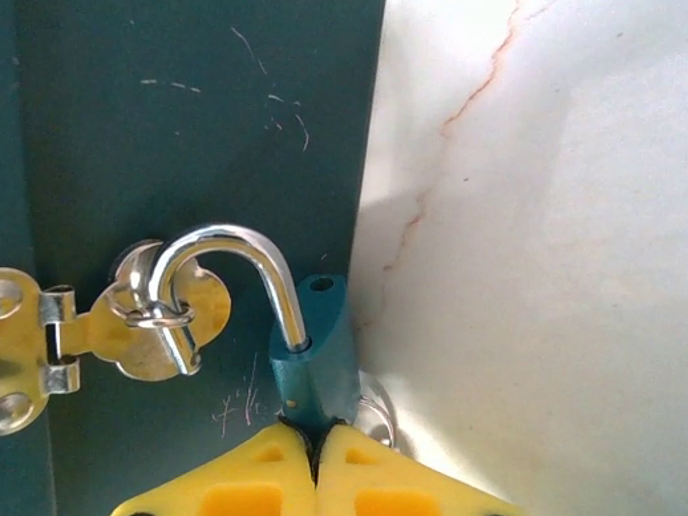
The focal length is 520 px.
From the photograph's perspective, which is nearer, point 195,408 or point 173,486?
point 173,486

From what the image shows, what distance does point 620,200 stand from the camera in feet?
0.231

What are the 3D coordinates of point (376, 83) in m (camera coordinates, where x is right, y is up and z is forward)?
(0.006, 0.032, 0.098)

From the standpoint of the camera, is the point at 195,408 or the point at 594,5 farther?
the point at 195,408

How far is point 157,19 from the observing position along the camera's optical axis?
6.6 cm

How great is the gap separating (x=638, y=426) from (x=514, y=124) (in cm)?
4.6

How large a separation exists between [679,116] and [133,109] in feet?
0.223

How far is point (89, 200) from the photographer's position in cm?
6.7

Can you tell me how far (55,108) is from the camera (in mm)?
61

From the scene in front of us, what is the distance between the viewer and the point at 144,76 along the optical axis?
0.067 meters

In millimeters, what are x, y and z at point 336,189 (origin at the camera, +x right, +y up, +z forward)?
(-1, 13, 98)

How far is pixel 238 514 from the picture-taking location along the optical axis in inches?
2.83

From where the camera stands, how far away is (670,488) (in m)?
0.070

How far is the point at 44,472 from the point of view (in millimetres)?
72

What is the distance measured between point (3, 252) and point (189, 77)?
0.033 metres

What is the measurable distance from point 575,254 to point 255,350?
5.7cm
